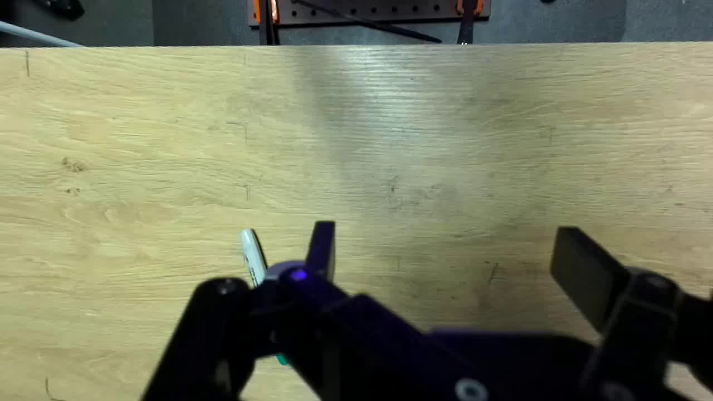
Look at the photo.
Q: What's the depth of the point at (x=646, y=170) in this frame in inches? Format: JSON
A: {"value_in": 13.7}
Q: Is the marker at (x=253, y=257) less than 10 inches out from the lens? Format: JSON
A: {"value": false}
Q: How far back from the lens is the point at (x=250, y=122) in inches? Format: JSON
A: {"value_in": 15.4}
